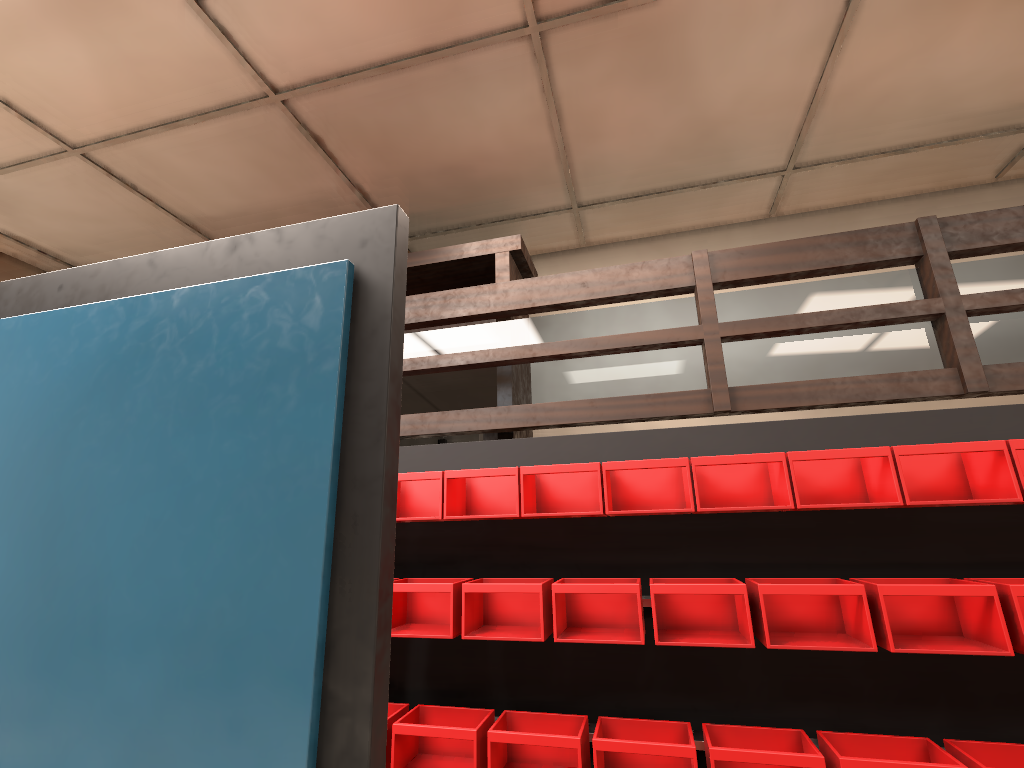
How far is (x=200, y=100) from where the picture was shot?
1.710 m

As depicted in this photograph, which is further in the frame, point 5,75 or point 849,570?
point 5,75

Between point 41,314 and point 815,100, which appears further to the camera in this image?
point 815,100

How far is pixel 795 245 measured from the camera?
162.8 centimetres

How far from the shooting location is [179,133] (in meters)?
1.847

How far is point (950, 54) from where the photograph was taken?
5.261 feet

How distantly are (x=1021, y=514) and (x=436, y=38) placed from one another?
6.708 feet

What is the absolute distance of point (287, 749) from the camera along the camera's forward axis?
421 mm

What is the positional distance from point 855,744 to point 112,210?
324.4 cm

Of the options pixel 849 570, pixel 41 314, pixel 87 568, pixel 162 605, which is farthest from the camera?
pixel 849 570

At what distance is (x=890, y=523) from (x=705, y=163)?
1.495m

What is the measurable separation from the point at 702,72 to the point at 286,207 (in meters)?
1.786

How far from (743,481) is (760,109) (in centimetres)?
136.8

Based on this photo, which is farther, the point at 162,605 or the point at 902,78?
the point at 902,78

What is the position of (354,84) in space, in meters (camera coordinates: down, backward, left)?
(-0.998, -1.662, 0.525)

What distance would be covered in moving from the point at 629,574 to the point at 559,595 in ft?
0.867

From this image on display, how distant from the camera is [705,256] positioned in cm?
167.5

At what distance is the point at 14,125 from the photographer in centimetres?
179.5

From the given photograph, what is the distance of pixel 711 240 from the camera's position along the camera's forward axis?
8.112 ft

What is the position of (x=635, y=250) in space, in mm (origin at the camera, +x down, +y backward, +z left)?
(-686, -2562, -635)

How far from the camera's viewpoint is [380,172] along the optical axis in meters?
2.068

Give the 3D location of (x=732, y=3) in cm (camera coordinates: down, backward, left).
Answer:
(-109.3, -143.3, -63.3)

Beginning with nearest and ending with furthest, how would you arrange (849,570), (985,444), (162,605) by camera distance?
(162,605) < (985,444) < (849,570)
